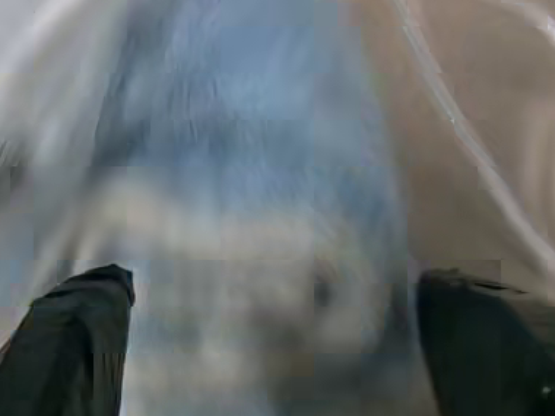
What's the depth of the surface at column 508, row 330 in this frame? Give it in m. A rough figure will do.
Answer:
Its depth is about 0.08 metres.
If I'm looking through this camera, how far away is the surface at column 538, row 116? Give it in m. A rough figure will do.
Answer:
Looks like 0.14 metres.
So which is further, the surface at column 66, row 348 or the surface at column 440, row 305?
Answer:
the surface at column 440, row 305
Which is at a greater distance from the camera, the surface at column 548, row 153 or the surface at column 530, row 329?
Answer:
I think the surface at column 548, row 153.
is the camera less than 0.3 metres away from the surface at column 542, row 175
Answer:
yes
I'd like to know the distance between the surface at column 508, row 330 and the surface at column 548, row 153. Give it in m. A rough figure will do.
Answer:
Straight line: 0.07 metres.
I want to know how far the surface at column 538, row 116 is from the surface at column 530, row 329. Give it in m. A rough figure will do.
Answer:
The distance is about 0.08 metres.
